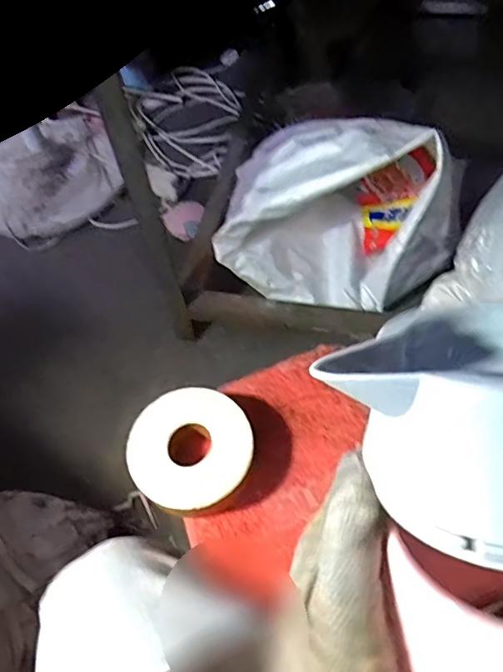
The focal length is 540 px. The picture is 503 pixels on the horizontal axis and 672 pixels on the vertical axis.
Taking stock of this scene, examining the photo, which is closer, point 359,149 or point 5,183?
point 359,149

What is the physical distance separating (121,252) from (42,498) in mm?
579

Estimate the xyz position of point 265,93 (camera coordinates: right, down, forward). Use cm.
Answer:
(3.4, -59.8, 132.8)

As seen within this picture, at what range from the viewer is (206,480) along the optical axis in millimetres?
417

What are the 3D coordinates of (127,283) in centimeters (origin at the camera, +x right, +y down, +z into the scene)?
(-28.4, -12.1, 123.1)

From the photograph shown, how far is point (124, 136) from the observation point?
0.630 m

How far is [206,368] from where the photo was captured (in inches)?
37.79

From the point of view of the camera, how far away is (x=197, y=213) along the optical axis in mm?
1094

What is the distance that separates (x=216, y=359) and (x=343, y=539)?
30.86 inches

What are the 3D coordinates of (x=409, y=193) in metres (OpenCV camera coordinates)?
(0.279, -0.251, 0.949)

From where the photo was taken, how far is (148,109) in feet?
4.479

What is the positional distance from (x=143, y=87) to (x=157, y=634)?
1.366 meters

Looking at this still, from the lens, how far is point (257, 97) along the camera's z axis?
132.9 cm

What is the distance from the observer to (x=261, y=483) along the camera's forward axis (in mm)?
442

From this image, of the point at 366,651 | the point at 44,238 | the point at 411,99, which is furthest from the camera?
the point at 411,99

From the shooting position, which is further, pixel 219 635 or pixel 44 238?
pixel 44 238

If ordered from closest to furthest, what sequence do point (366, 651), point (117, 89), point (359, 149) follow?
point (366, 651), point (117, 89), point (359, 149)

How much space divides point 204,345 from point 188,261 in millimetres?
180

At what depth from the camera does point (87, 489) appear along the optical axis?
2.821 ft

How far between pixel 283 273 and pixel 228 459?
0.564 metres

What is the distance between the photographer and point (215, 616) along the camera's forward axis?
0.362m

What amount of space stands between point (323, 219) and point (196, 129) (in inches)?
19.14

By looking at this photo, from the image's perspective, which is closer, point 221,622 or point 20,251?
point 221,622
